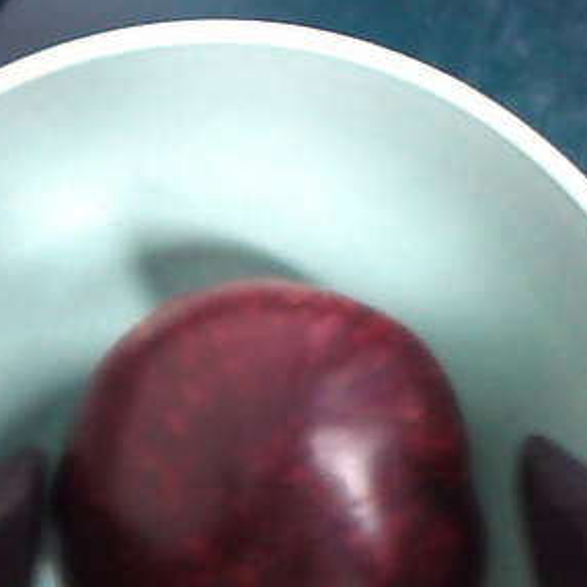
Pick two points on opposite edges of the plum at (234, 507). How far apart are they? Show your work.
True size ≈ 5.2 cm
Edges: (54, 507), (477, 507)
Size in the image = 477 - 54 = 423 px
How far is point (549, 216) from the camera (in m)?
0.128
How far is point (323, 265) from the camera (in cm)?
15.9
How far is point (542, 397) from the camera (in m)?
0.137
